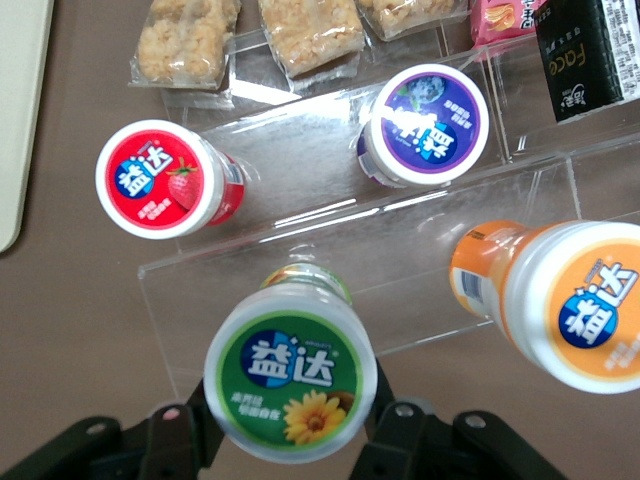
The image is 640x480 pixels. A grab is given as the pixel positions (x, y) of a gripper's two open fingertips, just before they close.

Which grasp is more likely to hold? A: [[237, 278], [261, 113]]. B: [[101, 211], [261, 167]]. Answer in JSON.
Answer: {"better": "B", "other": "slips"}

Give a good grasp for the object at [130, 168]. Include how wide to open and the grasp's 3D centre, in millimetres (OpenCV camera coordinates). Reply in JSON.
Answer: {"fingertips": [[171, 254], [186, 110]], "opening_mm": 77, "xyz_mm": [-78, -30, 204]}

